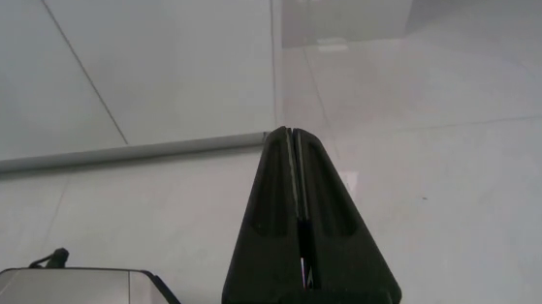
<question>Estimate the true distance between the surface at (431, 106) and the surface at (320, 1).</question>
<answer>577 millimeters.</answer>
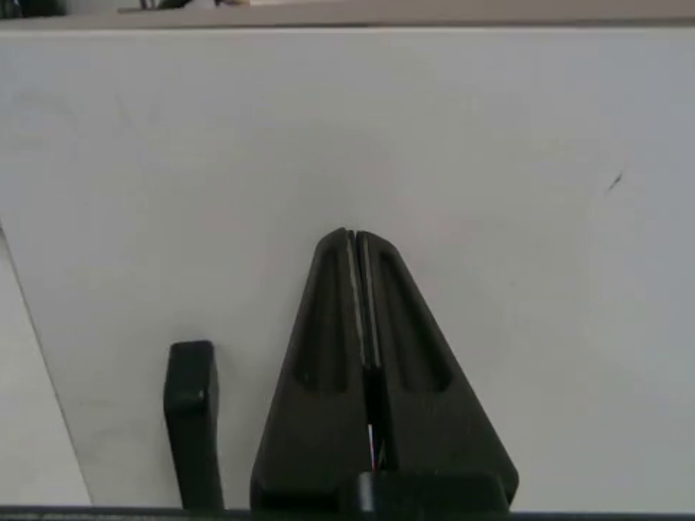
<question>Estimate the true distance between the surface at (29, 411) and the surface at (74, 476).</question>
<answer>279 millimeters.</answer>
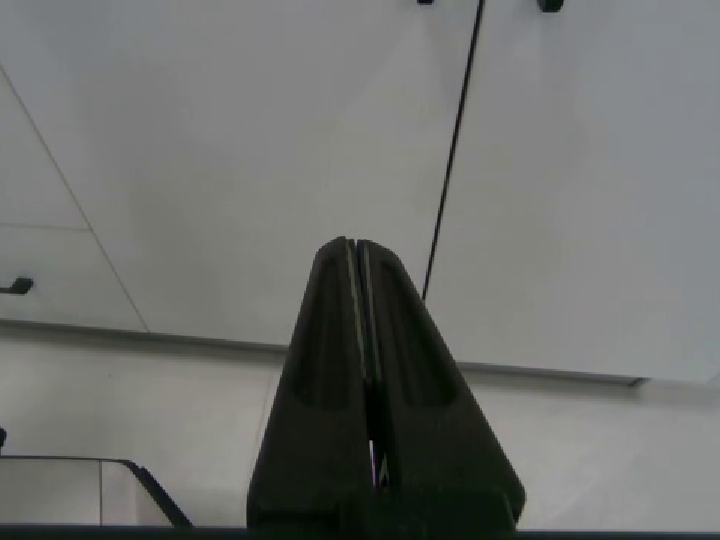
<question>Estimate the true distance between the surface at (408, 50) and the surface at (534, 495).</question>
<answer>615 millimeters.</answer>
